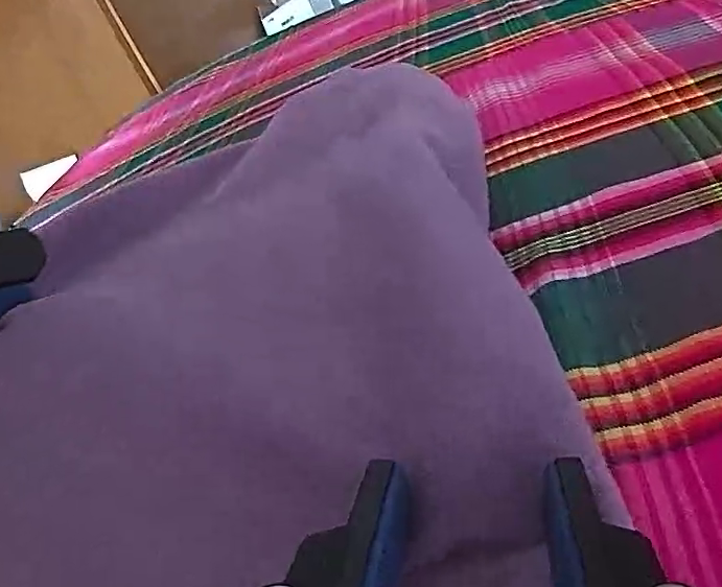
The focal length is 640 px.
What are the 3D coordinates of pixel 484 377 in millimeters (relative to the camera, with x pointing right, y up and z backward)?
(28, -19, -142)

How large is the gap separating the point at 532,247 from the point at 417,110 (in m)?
0.066

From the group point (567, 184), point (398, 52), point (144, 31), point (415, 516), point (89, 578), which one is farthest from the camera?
point (144, 31)

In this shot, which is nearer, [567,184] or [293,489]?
[293,489]

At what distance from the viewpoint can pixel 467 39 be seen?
1.306 feet

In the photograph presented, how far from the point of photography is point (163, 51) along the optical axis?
4.171 ft

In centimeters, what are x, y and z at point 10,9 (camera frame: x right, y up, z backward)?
(-80.4, 61.6, -117.6)

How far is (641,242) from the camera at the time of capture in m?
0.184

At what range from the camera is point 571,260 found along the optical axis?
0.635 ft

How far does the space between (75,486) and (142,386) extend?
0.037 meters

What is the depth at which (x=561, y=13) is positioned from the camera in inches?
14.46

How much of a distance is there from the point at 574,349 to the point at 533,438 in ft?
0.148

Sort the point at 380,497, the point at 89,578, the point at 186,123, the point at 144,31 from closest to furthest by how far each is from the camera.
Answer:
the point at 380,497 < the point at 89,578 < the point at 186,123 < the point at 144,31

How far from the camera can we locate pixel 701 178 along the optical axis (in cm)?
19.3

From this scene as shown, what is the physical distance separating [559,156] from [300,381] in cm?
14.2

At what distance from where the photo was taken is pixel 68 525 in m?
0.165

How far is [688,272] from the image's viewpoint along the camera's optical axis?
0.167 m

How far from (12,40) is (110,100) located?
1.014 ft

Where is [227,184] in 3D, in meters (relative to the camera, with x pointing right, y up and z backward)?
(-0.054, 0.043, -0.251)

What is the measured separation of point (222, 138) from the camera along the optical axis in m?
0.461

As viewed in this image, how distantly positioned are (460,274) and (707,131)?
0.420 feet

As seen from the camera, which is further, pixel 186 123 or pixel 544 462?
pixel 186 123
